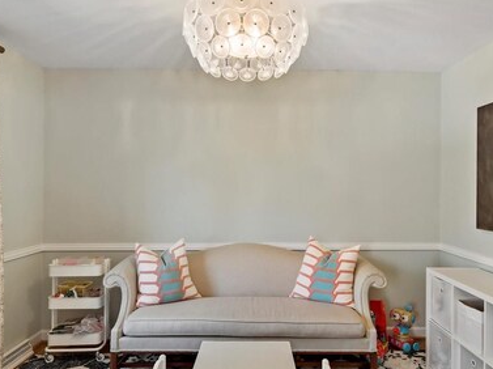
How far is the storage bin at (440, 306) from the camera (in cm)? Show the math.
Opposite edges: (442, 279), (440, 325)
True size ≈ 33.2 cm
Apparent size = sqrt((442 - 440)^2 + (325 - 279)^2) = 46 px
Focal length ≈ 360 px
Depth = focal length * true size / apparent size = 360 * 33.2 / 46 = 259.8 cm
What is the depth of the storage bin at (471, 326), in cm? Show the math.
Opposite edges: (475, 298), (475, 353)
True size ≈ 34.7 cm
Apparent size = 353 - 298 = 55 px
Depth = focal length * true size / apparent size = 360 * 34.7 / 55 = 227.1 cm
